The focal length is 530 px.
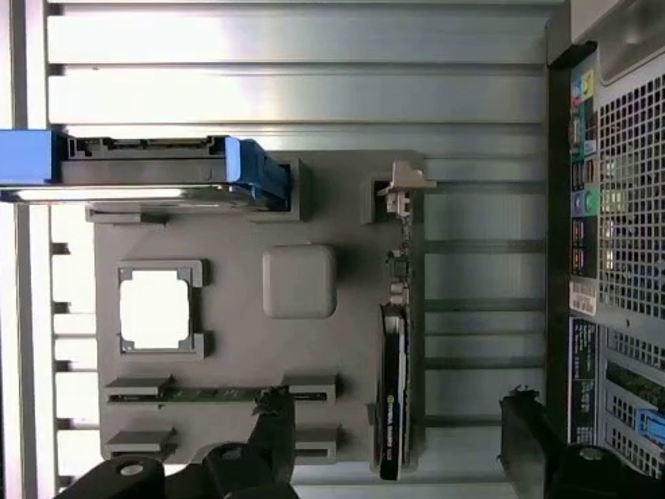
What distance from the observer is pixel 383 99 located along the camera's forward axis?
35.3 centimetres

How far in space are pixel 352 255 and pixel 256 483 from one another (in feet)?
0.867

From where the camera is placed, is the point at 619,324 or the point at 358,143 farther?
the point at 358,143

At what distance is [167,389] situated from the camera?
354 millimetres

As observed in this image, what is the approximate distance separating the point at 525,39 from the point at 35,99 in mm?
330

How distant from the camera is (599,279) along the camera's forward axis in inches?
11.59

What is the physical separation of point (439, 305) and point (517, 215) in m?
0.080

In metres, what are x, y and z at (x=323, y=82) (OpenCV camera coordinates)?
(-0.006, -0.111, 0.356)

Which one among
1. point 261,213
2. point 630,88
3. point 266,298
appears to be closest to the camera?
point 266,298

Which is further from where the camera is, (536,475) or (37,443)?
(37,443)

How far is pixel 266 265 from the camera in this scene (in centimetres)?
21.5

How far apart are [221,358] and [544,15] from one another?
12.34 inches

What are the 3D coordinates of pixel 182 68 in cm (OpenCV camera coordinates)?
(-10.0, -12.2, 36.3)

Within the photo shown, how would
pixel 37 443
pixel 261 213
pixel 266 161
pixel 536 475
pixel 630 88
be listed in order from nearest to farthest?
pixel 536 475 < pixel 266 161 < pixel 630 88 < pixel 261 213 < pixel 37 443

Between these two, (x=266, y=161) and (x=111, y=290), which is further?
(x=111, y=290)

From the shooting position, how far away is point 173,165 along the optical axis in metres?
0.206

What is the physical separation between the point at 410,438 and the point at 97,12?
1.131 ft

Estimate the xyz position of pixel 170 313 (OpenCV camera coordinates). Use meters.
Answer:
(-0.102, 0.041, 0.344)

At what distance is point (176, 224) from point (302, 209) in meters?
0.090

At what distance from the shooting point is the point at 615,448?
0.314 metres

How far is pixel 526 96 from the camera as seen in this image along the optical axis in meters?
0.346

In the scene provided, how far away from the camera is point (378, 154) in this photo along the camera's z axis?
13.76 inches

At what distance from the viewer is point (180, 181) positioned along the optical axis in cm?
20.6
